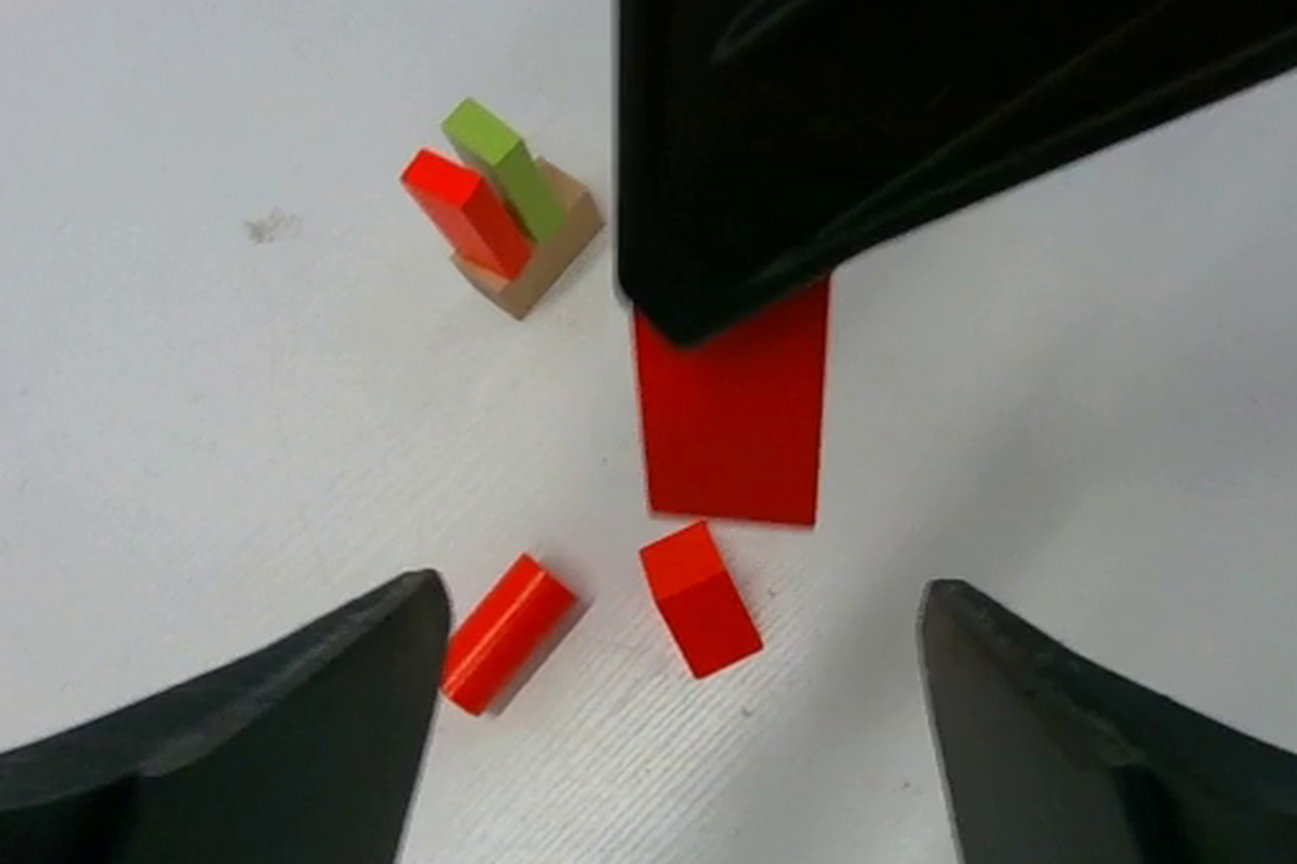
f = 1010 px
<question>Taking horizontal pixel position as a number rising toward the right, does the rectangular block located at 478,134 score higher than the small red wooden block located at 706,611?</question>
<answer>No.</answer>
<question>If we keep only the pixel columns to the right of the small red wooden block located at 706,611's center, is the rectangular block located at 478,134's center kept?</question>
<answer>No.</answer>
